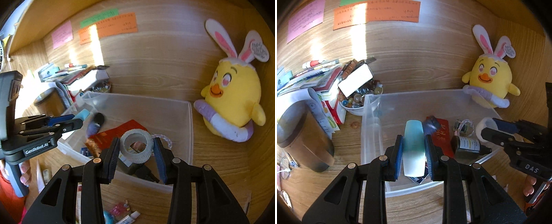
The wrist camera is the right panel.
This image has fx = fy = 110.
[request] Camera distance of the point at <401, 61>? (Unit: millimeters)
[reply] 258 mm
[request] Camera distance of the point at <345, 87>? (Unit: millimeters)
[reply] 178 mm
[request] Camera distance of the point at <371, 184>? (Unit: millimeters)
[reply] 49 mm
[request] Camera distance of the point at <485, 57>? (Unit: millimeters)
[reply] 242 mm
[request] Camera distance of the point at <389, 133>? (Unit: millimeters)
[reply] 214 mm
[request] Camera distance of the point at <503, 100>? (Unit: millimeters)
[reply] 222 mm
